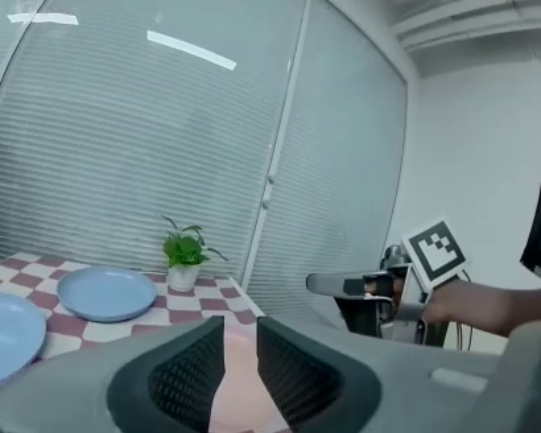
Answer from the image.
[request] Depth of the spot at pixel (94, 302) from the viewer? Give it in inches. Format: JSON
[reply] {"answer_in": 13.1}
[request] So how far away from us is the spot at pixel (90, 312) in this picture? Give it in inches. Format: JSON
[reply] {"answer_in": 11.8}
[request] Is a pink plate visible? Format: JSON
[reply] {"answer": true}
